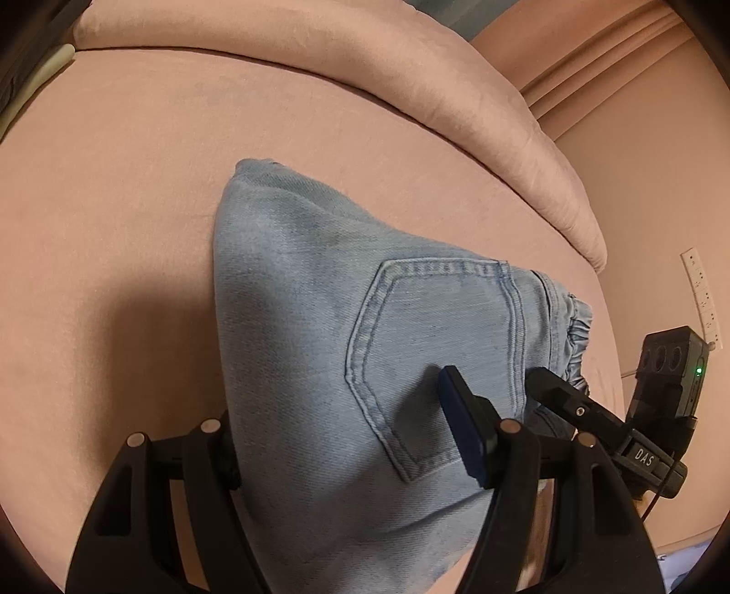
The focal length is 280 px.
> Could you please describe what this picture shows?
The picture shows a light blue denim garment with a stitched pocket on a pink padded surface, with black gripper jaws in the foreground and another black gripper device at the right.
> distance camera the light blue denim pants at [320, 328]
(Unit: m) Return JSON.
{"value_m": 0.111}
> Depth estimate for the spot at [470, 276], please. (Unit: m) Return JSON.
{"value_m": 0.151}
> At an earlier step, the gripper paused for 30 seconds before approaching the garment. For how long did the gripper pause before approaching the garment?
30 seconds
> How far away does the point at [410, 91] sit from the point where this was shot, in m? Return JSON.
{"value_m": 0.221}
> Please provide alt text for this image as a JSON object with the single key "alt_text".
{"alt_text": "Black grippers beside a light blue denim garment on a soft pink surface"}
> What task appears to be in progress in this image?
Handling or folding a denim garment
